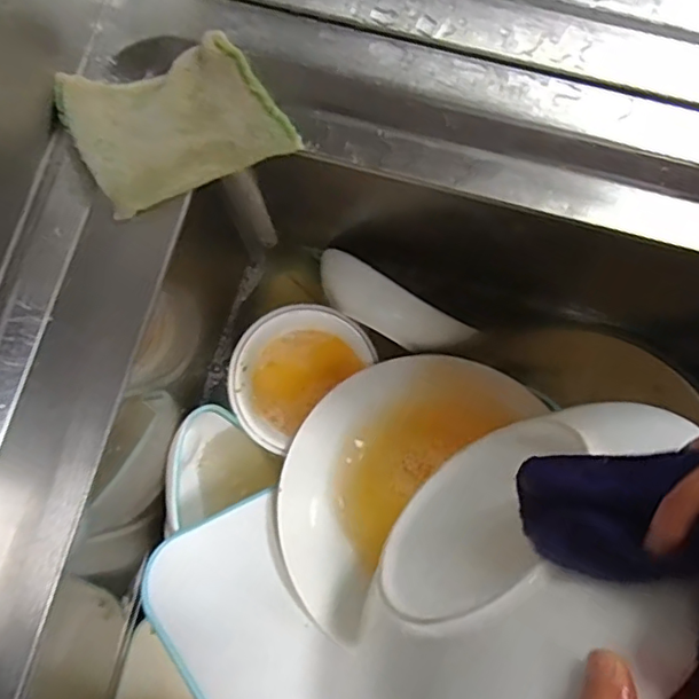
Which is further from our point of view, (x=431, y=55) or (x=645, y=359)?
(x=645, y=359)

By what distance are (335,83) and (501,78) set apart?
0.299 ft

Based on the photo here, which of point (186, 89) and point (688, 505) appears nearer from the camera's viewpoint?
point (688, 505)

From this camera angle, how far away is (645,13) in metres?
0.375

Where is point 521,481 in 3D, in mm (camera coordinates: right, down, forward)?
(91, 70, 347)

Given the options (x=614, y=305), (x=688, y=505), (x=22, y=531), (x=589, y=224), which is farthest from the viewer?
(x=614, y=305)

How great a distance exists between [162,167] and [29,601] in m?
0.306

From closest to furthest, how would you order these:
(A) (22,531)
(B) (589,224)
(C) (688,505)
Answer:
(C) (688,505)
(B) (589,224)
(A) (22,531)

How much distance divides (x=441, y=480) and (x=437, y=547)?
0.046 metres

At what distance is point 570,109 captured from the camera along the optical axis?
13.95 inches

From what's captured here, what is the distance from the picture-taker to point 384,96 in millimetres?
364

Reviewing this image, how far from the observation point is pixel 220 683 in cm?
39.0

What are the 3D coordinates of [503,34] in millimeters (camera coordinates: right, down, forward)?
(86, -176, 366)

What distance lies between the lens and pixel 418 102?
36.3 centimetres

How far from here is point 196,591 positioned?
42.3 centimetres

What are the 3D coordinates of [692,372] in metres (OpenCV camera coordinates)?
(0.265, 0.018, 0.505)

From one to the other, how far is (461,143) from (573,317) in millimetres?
209

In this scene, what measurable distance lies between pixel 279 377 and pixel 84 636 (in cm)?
23.5

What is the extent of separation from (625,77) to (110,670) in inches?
20.56

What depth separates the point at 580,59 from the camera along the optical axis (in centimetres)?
36.2

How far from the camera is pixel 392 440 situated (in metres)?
0.495

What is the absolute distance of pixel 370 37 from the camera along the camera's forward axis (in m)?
0.366

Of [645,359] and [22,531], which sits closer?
[22,531]
